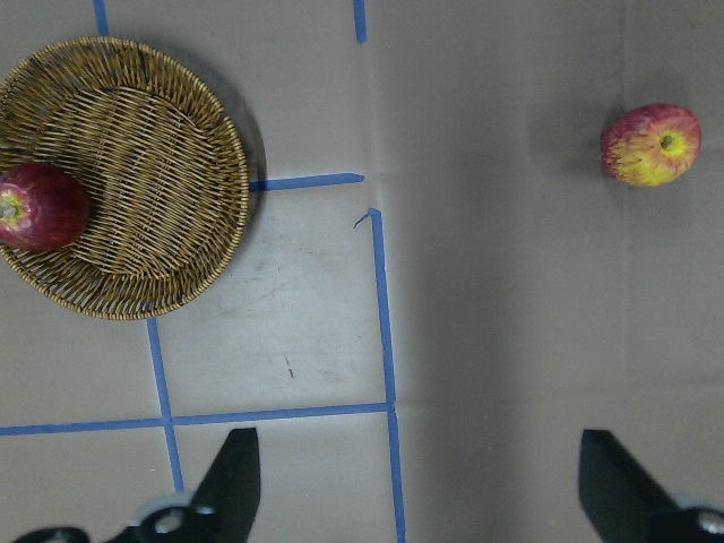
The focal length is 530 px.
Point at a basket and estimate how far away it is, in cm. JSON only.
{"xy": [104, 108], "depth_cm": 48.7}
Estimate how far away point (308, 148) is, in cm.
49.7
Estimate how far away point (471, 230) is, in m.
0.512
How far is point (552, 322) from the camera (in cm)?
53.1
